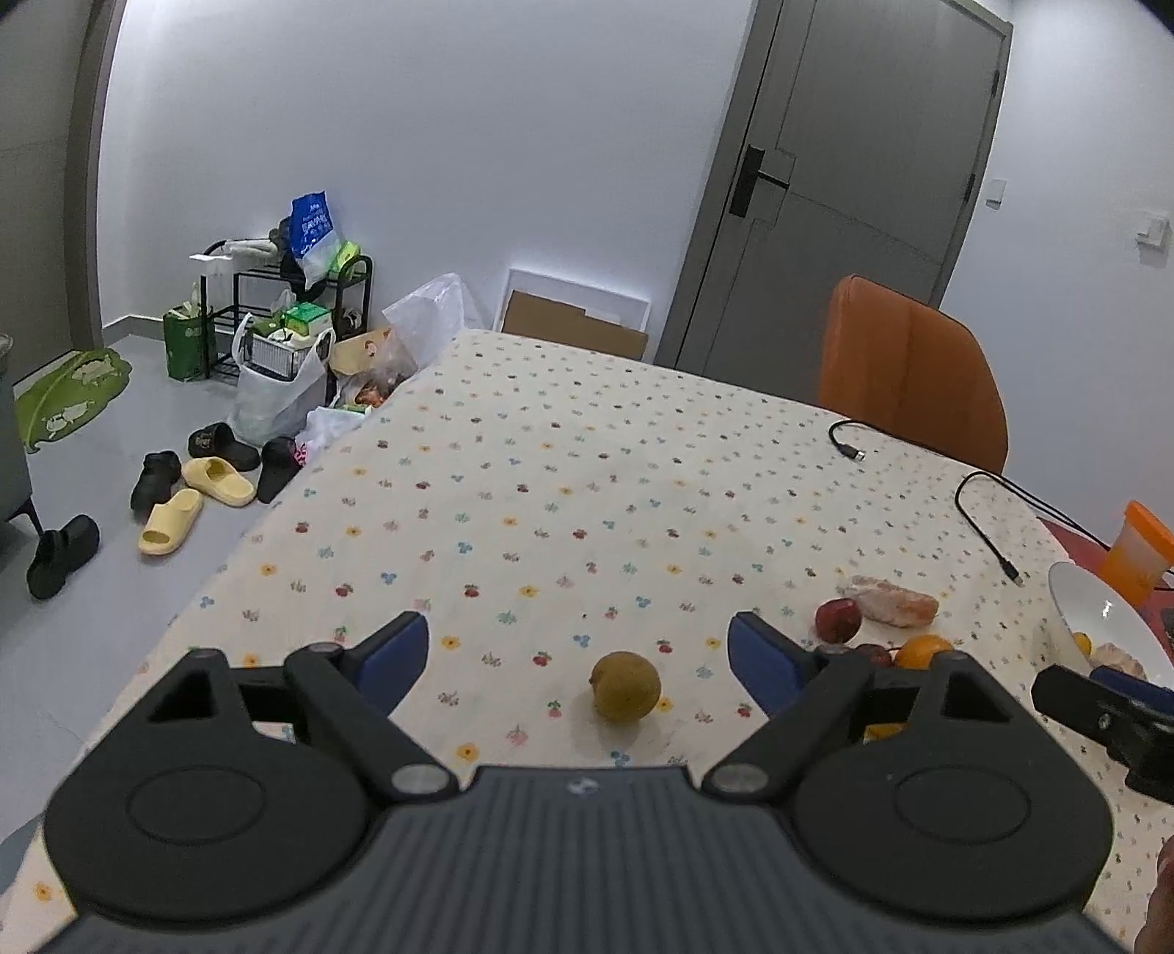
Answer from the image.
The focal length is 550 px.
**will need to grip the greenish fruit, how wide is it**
26 millimeters

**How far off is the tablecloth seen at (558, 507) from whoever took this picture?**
313 millimeters

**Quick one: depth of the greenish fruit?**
194 millimeters

